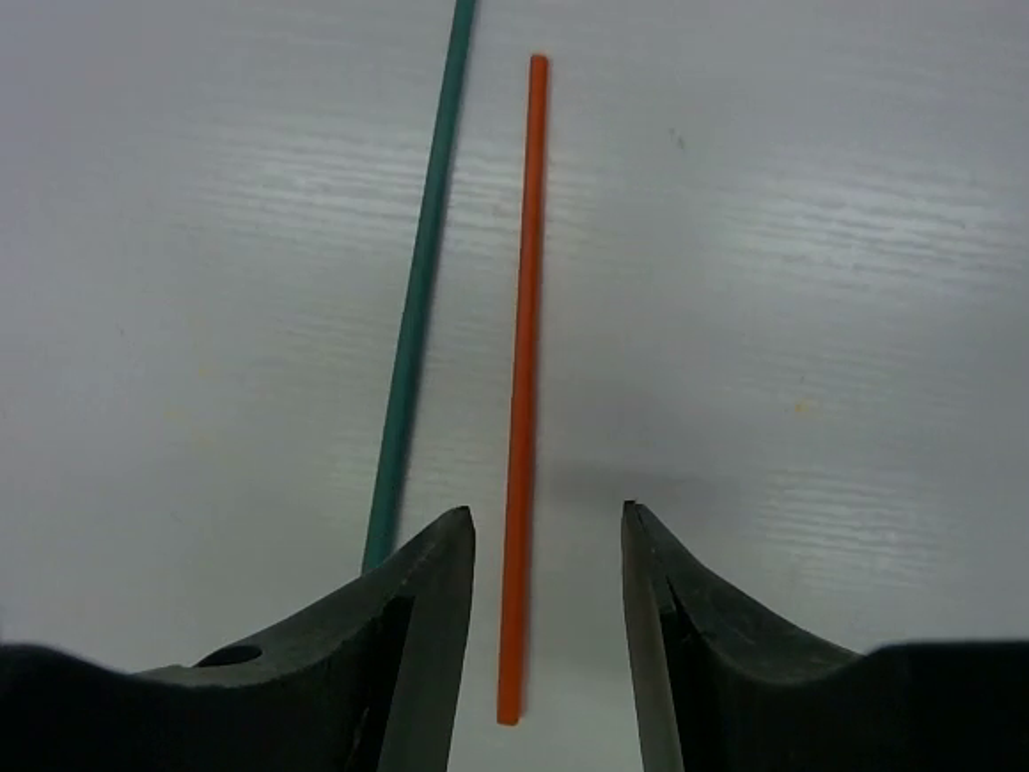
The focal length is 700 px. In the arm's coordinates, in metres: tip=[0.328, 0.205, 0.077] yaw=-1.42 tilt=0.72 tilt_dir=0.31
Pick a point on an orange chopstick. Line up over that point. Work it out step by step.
Orange chopstick: pixel (522, 430)
Going straight down, the gripper lands at: (577, 471)
Offset right in the picture ≈ -0.015 m
Offset up in the picture ≈ 0.012 m
Picture right, in the arm's axes = (cos(yaw), sin(yaw)) = (cos(-1.42), sin(-1.42)) = (0.150, -0.989)
Picture up, in the arm's axes = (-sin(yaw), cos(yaw)) = (0.989, 0.150)
Move = offset right × picture right + offset up × picture up = -0.015 × (0.150, -0.989) + 0.012 × (0.989, 0.150) = (0.010, 0.017) m
Target = tip + move = (0.328, 0.205) + (0.010, 0.017) = (0.338, 0.222) m
Distance to move = √(0.010² + 0.017²) = 0.01972 m
Lined up already (within 0.02 m)? 0.01972 < 0.02, so yes
